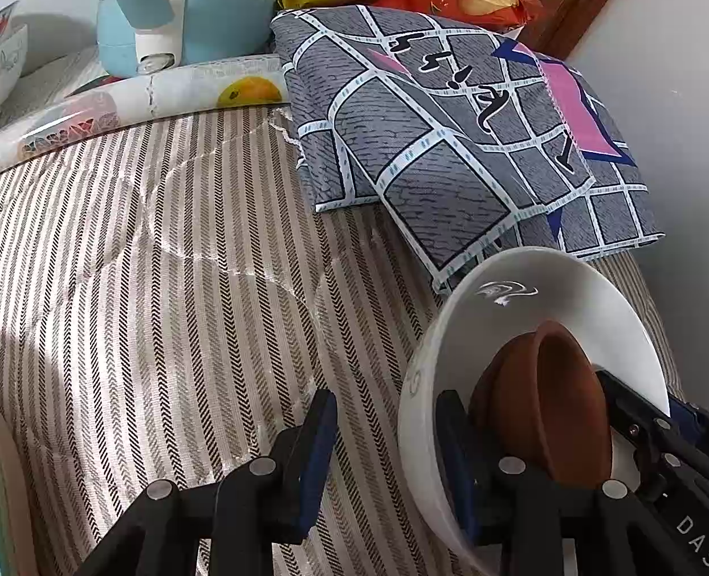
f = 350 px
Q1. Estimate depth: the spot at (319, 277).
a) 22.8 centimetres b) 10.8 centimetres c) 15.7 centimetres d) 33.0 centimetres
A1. c) 15.7 centimetres

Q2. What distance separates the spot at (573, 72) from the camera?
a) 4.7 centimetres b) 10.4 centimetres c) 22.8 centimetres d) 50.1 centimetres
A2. c) 22.8 centimetres

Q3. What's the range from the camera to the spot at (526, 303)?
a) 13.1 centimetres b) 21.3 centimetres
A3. a) 13.1 centimetres

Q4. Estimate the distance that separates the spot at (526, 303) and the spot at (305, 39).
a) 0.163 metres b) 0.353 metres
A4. a) 0.163 metres

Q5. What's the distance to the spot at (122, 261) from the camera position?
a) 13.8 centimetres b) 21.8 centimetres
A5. a) 13.8 centimetres

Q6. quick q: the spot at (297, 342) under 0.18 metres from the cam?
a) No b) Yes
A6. b) Yes

